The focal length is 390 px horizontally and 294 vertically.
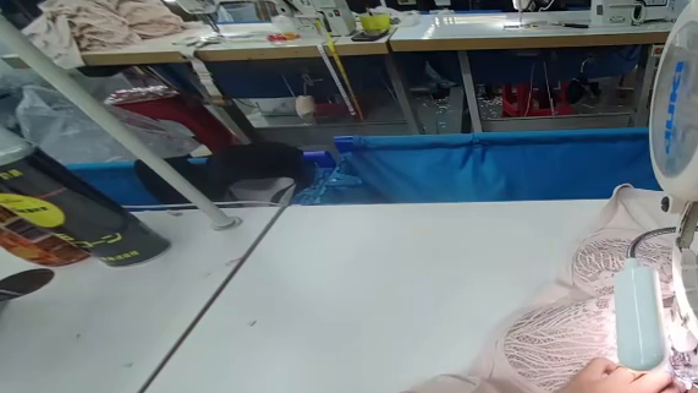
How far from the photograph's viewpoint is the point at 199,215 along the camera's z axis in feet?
2.256

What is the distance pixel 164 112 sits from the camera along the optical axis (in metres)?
2.728

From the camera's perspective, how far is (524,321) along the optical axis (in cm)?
30.6

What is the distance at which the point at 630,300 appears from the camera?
177mm

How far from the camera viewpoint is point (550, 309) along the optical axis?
1.006ft

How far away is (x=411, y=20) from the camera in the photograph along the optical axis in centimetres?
174.9

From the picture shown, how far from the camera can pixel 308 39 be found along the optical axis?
1.739 metres

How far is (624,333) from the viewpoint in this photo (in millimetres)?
163
